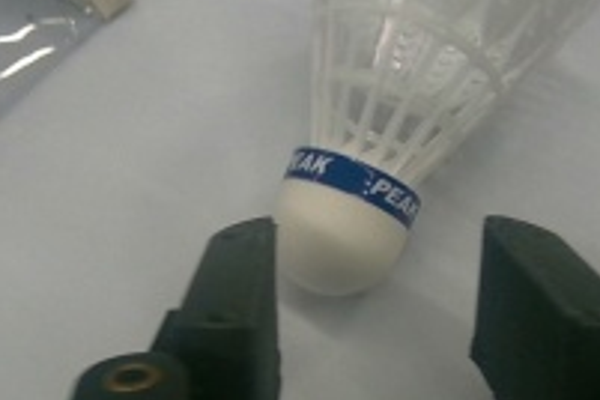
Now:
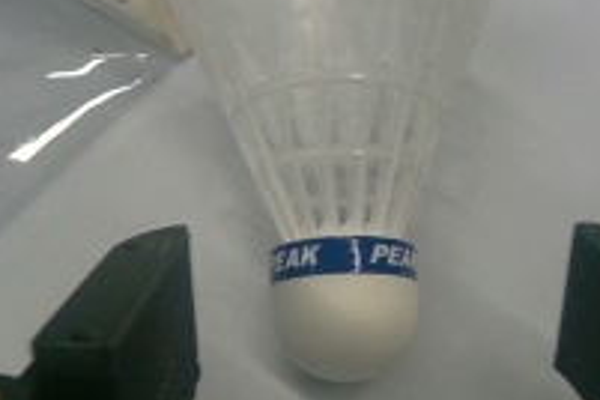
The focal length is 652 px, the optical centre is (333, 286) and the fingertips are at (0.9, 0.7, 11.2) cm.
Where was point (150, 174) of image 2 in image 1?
[74, 122]
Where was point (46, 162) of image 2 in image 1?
out of view
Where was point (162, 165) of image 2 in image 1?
[85, 114]
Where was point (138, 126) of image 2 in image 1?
[67, 82]
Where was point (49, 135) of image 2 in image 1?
out of view
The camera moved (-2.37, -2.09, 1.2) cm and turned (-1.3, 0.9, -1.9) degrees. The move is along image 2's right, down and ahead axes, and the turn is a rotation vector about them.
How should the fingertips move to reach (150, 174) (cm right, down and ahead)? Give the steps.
Same point in image 1: (74, 122)
Lens distortion: small
Corrected for the turn = (74, 122) rotated by (1.3, -0.9, 1.9) degrees = (66, 96)
Parallax in x = 66 − 150 = -84 px
Pixels from centre = 66 − 333 = -267 px
Depth = (focal length × move right − pixels from centre × move ahead) / parallax = (652 × (-2.37) − (-267) × 1.2) / (-84) = (-1545.24 − (-320.4)) / (-84) = -1224.84 / (-84) = 14.6 cm
Right of the camera = (x − centre x) × depth / focal length = (150 − 333) × 14.6 / 652 = -4.1 cm
Down from the camera = (y − centre y) × depth / focal length = (174 − 286) × 14.6 / 652 = -2.5 cm
From the fingertips = (right, down, depth) − fingertips = (-4.1, -2.5, 14.6) − (0.9, 0.7, 11.2) = (-5.0, -3.2, 3.4) cm
Between the fingers? no
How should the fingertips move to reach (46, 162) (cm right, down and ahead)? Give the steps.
Same point in image 1: out of view, so can't triangulate
Depth ≈ 14.6 cm
Right of the camera = (x − centre x) × depth / focal length = (46 − 333) × 14.6 / 652 = -6.4 cm
Down from the camera = (y − centre y) × depth / focal length = (162 − 286) × 14.6 / 652 = -2.8 cm
From the fingertips = (right, down, depth) − fingertips = (-6.4, -2.8, 14.6) − (0.9, 0.7, 11.2) = (-7.3, -3.5, 3.4) cm
Between the fingers? no
